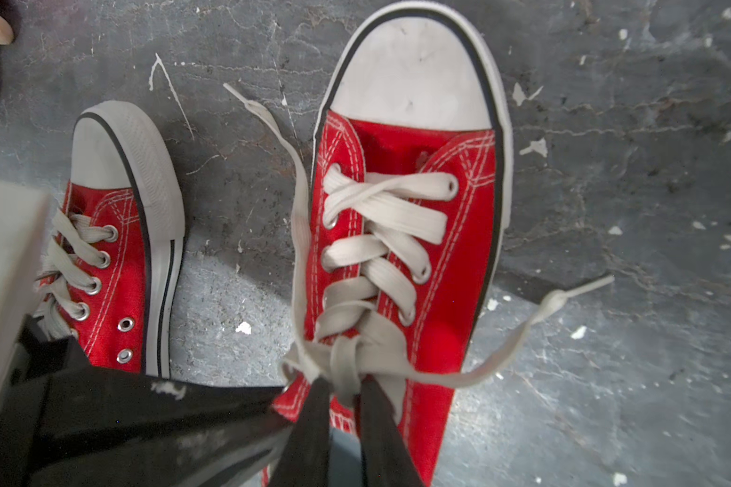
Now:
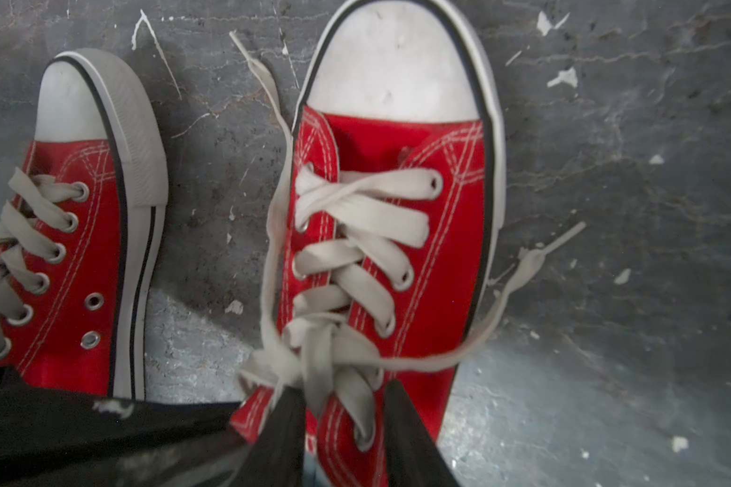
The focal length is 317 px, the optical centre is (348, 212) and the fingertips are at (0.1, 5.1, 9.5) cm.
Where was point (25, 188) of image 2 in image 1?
[65, 228]
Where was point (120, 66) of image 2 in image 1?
[139, 118]
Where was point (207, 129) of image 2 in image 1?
[217, 169]
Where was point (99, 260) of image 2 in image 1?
[128, 290]
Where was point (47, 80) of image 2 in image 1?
[78, 133]
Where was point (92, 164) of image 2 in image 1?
[119, 210]
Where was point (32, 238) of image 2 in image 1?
[73, 272]
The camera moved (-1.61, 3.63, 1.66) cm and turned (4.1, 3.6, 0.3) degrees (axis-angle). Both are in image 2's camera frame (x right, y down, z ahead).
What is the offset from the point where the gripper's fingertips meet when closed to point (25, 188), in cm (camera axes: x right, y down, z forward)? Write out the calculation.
In image 1: (65, 228)
Lens distortion: small
Corrected for the turn = (65, 228) rotated by (-4.1, -3.6, -0.3) degrees = (25, 254)
Parallax in y = 254 - 188 = 66 px
Pixels from centre = 254 - 212 = 42 px
Depth = (focal length × move down - pixels from centre × move ahead) / parallax = (317 × 3.63 - 42 × 1.66) / 66 = (1150.71 - 69.72) / 66 = 1080.99 / 66 = 16.4 cm
Right of the camera = (x - centre x) × depth / focal length = (25 - 348) × 16.4 / 317 = -16.7 cm
Down from the camera = (y - centre y) × depth / focal length = (188 - 212) × 16.4 / 317 = -1.2 cm
From the fingertips = (right, down, depth) - fingertips = (-16.7, -1.2, 16.4) - (0.1, 5.1, 9.5) = (-16.8, -6.3, 6.9) cm
Is that point where the fingertips would close? no
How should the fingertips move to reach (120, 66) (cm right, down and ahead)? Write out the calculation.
In image 1: (139, 118)
Lens distortion: small
Corrected for the turn = (139, 118) rotated by (-4.1, -3.6, -0.3) degrees = (113, 140)
Parallax in y = 140 - 66 = 74 px
Pixels from centre = 140 - 212 = -72 px
Depth = (focal length × move down - pixels from centre × move ahead) / parallax = (317 × 3.63 - (-72) × 1.66) / 74 = (1150.71 - (-119.52)) / 74 = 1270.23 / 74 = 17.2 cm
Right of the camera ≈ -12.3 cm
Down from the camera ≈ -7.4 cm
From the fingertips = (right, down, depth) - fingertips = (-12.3, -7.4, 17.2) - (0.1, 5.1, 9.5) = (-12.4, -12.5, 7.7) cm
Is that point where the fingertips would close? no
